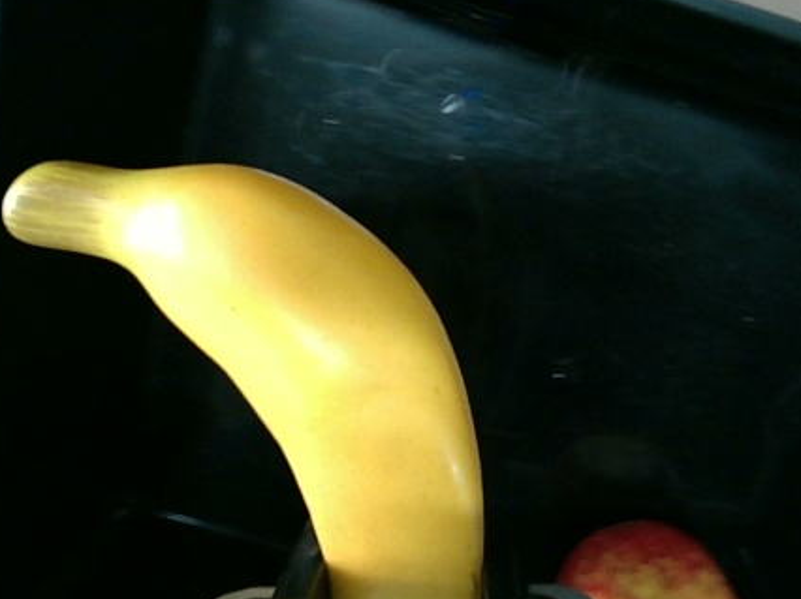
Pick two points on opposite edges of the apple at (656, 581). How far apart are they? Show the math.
True span ~ 6.4 cm
Endpoints: (562, 567), (735, 594)
Span in pixels = sqrt((735 - 562)**2 + (594 - 567)**2) = 175 px
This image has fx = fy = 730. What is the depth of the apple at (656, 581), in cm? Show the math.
Distance = focal length * true span / span in pixels = 730 * 6.4 / 175 = 26.7 cm
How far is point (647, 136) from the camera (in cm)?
24.5
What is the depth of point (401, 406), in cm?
13.4
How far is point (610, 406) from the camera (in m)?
0.28
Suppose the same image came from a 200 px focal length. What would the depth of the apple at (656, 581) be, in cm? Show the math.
Distance = focal length * true span / span in pixels = 200 * 6.4 / 175 = 7.3 cm
